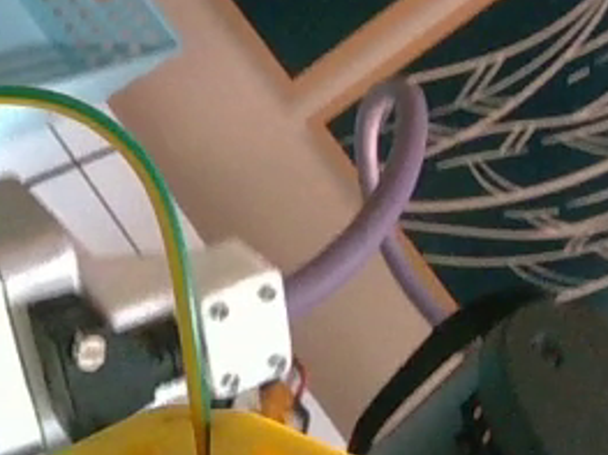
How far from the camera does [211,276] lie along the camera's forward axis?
0.504ft

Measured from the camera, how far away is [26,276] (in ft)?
0.476

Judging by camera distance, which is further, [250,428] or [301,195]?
[301,195]

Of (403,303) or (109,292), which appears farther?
(403,303)

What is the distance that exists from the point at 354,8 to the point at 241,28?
91mm

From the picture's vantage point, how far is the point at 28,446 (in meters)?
0.153

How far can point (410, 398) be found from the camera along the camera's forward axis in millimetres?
221

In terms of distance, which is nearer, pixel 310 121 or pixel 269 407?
pixel 269 407

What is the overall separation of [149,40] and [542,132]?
29.2 centimetres

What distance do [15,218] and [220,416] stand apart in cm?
8.3

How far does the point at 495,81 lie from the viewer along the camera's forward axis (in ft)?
2.252

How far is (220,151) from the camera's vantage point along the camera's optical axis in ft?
2.437

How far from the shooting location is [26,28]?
631 millimetres

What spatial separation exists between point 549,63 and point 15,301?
1.933 feet

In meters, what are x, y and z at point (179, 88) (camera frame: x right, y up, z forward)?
(-0.102, 0.113, 0.738)

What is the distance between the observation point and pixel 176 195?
2.484 ft

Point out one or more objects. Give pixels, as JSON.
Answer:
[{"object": "thin yellow cable", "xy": [21, 98]}]

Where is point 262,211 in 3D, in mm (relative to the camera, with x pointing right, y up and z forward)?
(-35, 14, 746)
